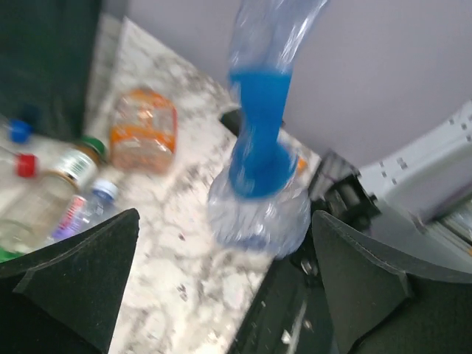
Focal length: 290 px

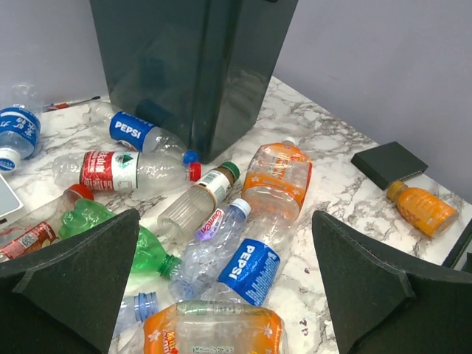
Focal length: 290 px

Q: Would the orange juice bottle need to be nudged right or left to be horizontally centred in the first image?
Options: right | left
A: right
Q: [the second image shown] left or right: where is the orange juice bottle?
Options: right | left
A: right
